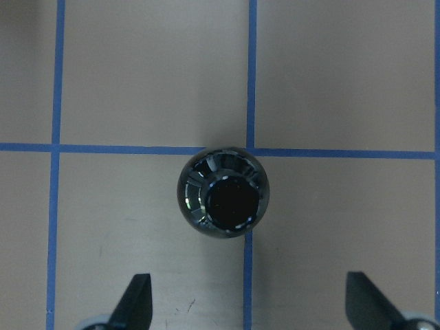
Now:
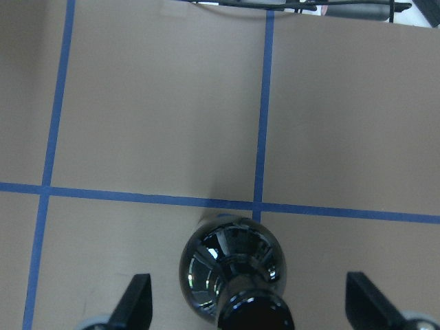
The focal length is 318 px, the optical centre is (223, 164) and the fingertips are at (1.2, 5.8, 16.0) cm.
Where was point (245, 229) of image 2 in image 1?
[233, 154]
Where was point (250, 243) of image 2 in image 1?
[237, 164]
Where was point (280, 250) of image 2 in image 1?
[265, 177]
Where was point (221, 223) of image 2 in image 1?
[210, 150]
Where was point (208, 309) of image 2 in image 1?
[205, 222]
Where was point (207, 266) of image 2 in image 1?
[198, 186]
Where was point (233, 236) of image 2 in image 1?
[221, 159]
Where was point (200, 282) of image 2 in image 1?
[196, 203]
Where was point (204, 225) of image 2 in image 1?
[195, 155]
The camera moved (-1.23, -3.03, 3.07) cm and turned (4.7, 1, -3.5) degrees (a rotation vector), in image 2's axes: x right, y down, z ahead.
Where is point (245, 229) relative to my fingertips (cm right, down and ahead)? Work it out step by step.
In image 1: (233, 154)
Lens distortion: small
Corrected for the turn = (233, 154) rotated by (-4.7, -1, 3.5) degrees = (227, 181)
Disparity in y = 181 − 229 = -48 px
Pixels from centre = 181 − 164 = 17 px
Depth = (focal length × move down − pixels from centre × move ahead) ÷ disparity = (318 × (-3.03) − 17 × 3.07) ÷ (-48) = (-963.54 − 52.19) ÷ (-48) = -1015.73 ÷ (-48) = 21.2 cm
Right of the camera = (x − centre x) × depth ÷ focal length = (245 − 223) × 21.2 ÷ 318 = 1.5 cm
Down from the camera = (y − centre y) × depth ÷ focal length = (229 − 164) × 21.2 ÷ 318 = 4.3 cm
From the fingertips = (right, down, depth) − fingertips = (1.5, 4.3, 21.2) − (1.2, 5.8, 16.0) = (0.3, -1.5, 5.2) cm
Would the fingertips close on that exact spot? no
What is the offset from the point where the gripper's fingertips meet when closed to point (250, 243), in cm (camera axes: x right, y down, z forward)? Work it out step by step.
In image 1: (237, 164)
Lens distortion: small
Corrected for the turn = (237, 164) rotated by (-4.7, -1, 3.5) degrees = (231, 191)
Disparity in y = 191 − 243 = -52 px
Pixels from centre = 191 − 164 = 27 px
Depth = (focal length × move down − pixels from centre × move ahead) ÷ disparity = (318 × (-3.03) − 27 × 3.07) ÷ (-52) = (-963.54 − 82.89) ÷ (-52) = -1046.43 ÷ (-52) = 20.1 cm
Right of the camera = (x − centre x) × depth ÷ focal length = (250 − 223) × 20.1 ÷ 318 = 1.7 cm
Down from the camera = (y − centre y) × depth ÷ focal length = (243 − 164) × 20.1 ÷ 318 = 5.0 cm
From the fingertips = (right, down, depth) − fingertips = (1.7, 5.0, 20.1) − (1.2, 5.8, 16.0) = (0.5, -0.8, 4.1) cm
Would the fingertips close on that exact spot? no
